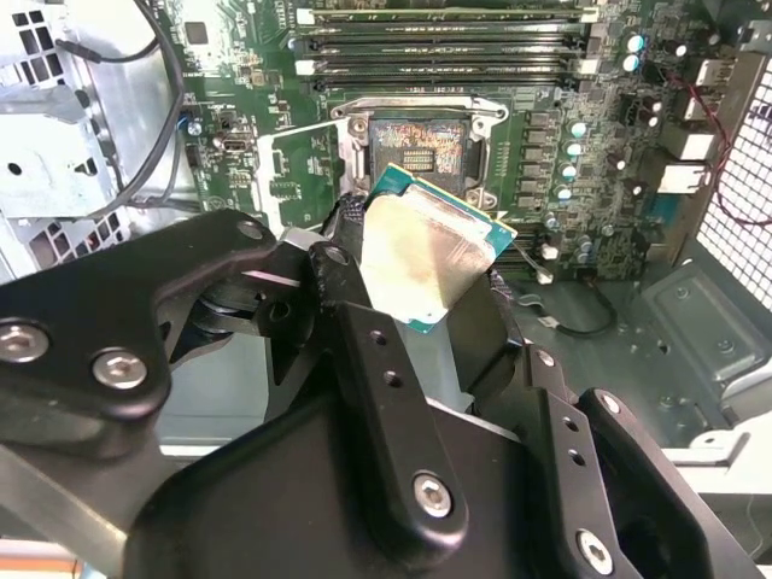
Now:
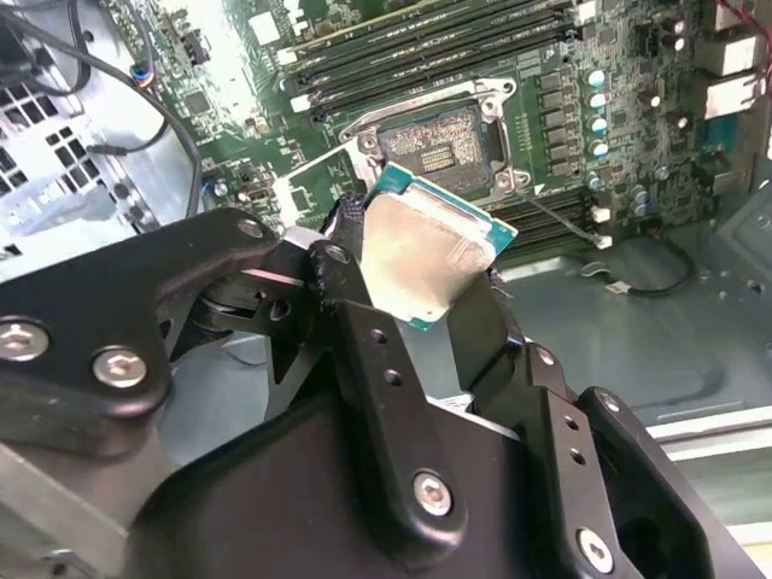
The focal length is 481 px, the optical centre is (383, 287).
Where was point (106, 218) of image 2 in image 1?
[72, 122]
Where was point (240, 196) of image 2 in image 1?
[215, 141]
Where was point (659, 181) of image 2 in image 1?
[603, 236]
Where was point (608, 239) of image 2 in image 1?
[549, 276]
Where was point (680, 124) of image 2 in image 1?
[635, 191]
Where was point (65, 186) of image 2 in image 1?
[23, 74]
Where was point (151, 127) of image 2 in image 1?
[136, 43]
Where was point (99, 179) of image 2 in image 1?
[61, 78]
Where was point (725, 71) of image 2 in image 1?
[683, 156]
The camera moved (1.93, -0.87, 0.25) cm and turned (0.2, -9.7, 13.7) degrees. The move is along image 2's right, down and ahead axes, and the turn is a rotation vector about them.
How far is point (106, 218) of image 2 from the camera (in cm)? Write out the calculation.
In image 1: (72, 122)
Lens distortion: small
With the camera's turn undone = (72, 122) rotated by (-0.2, 9.7, -13.7) degrees = (150, 201)
Shift in x = 150 − 106 = 44 px
Pixels from centre = 150 − 383 = -233 px
Depth = (focal length × move right − pixels from centre × move ahead) / shift = (481 × 1.93 − (-233) × 0.25) / 44 = (928.33 − (-58.25)) / 44 = 986.58 / 44 = 22.4 cm
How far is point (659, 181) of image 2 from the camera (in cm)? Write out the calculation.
In image 1: (603, 236)
Lens distortion: small
With the camera's turn undone = (603, 236) rotated by (-0.2, 9.7, -13.7) degrees = (689, 167)
Shift in x = 689 − 659 = 30 px
Pixels from centre = 689 − 383 = 306 px
Depth = (focal length × move right − pixels from centre × move ahead) / shift = (481 × 1.93 − 306 × 0.25) / 30 = (928.33 − 76.5) / 30 = 851.83 / 30 = 28.4 cm
